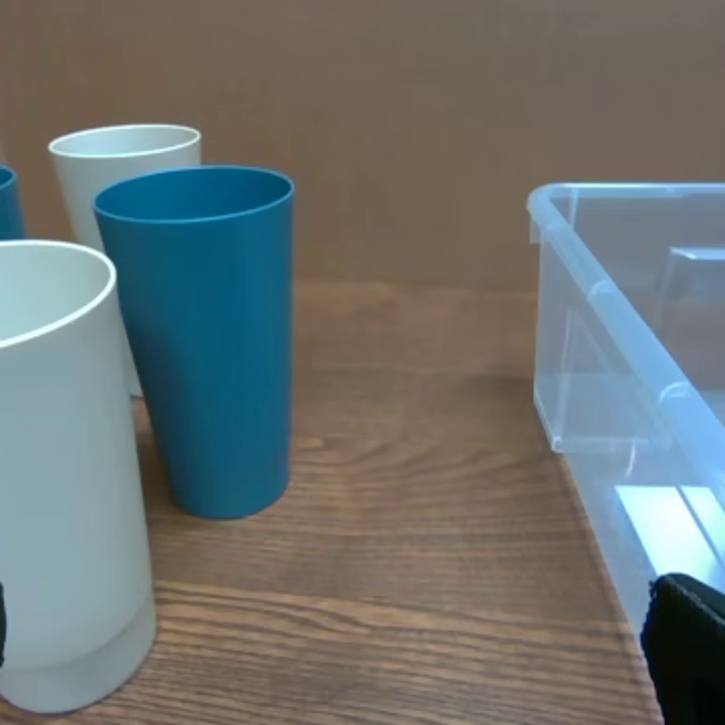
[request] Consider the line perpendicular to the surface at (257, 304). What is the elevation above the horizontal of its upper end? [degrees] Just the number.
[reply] 5
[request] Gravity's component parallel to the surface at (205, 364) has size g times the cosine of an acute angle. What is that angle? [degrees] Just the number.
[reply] 5
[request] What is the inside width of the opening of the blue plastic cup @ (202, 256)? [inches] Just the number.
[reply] 3.4
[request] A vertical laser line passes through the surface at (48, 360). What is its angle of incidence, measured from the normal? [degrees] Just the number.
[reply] 83
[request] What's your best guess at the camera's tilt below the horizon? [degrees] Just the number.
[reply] 30
